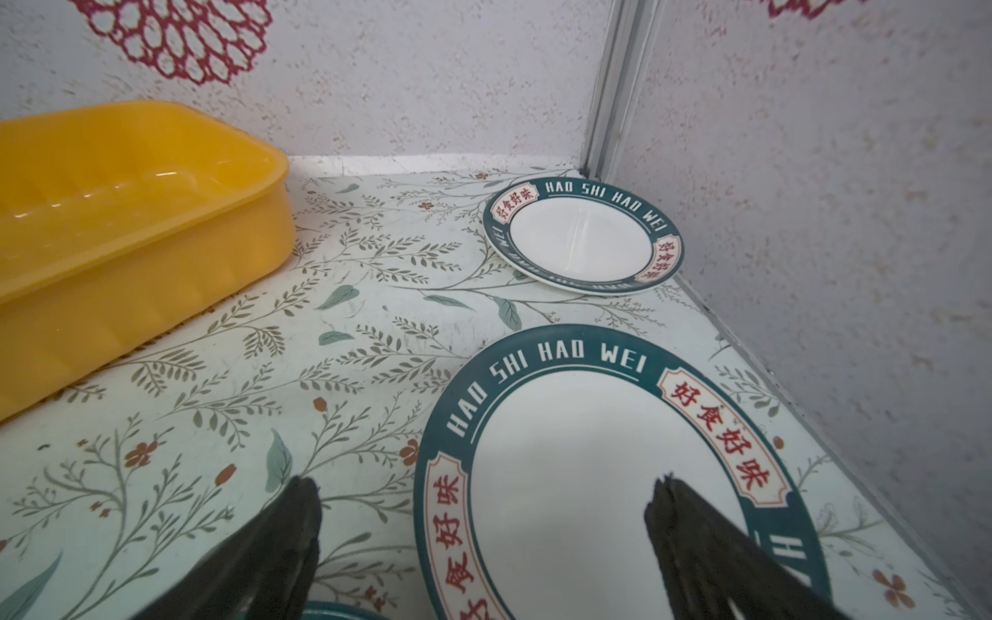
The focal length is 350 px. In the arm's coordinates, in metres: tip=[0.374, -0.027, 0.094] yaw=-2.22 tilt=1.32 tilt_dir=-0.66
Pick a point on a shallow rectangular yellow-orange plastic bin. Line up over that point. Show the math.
Shallow rectangular yellow-orange plastic bin: at (119, 261)
Spot straight below the gripper: (483, 577)
Gap right in the picture ~ -0.188 m
Gap up in the picture ~ 0.109 m
Picture right, in the arm's axes = (cos(yaw), sin(yaw)) = (cos(-2.22), sin(-2.22)) = (-0.605, -0.797)
Picture up, in the arm's axes = (-sin(yaw), cos(yaw)) = (0.797, -0.605)
Move = gap right * picture right + gap up * picture up = -0.188 * (-0.605, -0.797) + 0.109 * (0.797, -0.605) = (0.201, 0.084) m
Goal = tip + move = (0.374, -0.027) + (0.201, 0.084) = (0.575, 0.057) m
Length of the move = sqrt(0.201**2 + 0.084**2) = 0.218 m
Already lined up (within 0.02 m)? 0.218 >= 0.02, so no
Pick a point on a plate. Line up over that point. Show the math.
Plate: at (573, 412)
Spot straight below the gripper: (483, 577)
Gap right in the picture ~ 0.053 m
Gap up in the picture ~ 0.076 m
Picture right, in the arm's axes = (cos(yaw), sin(yaw)) = (cos(-2.22), sin(-2.22)) = (-0.605, -0.797)
Picture up, in the arm's axes = (-sin(yaw), cos(yaw)) = (0.797, -0.605)
Move = gap right * picture right + gap up * picture up = 0.053 * (-0.605, -0.797) + 0.076 * (0.797, -0.605) = (0.029, -0.088) m
Goal = tip + move = (0.374, -0.027) + (0.029, -0.088) = (0.403, -0.115) m
Length of the move = sqrt(0.029**2 + (-0.088)**2) = 0.093 m
Already lined up (within 0.02 m)? 0.093 >= 0.02, so no
